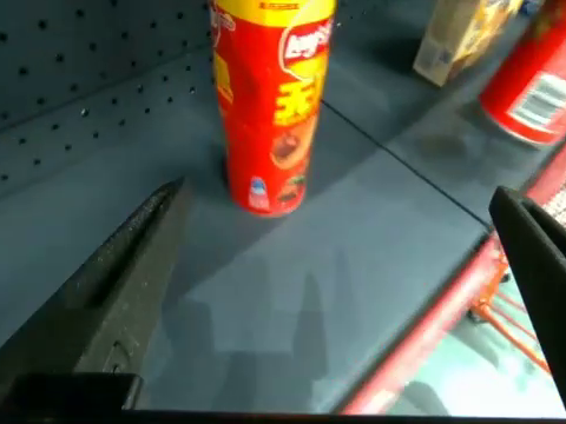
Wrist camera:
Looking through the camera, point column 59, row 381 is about 6.5 cm away.
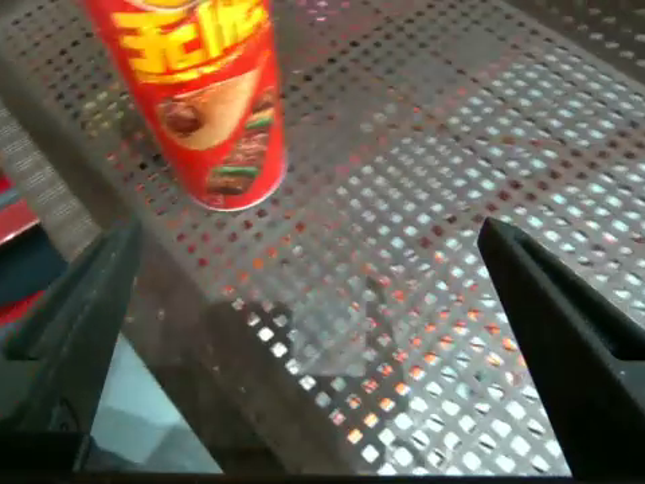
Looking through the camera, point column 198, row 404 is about 18.8 cm away.
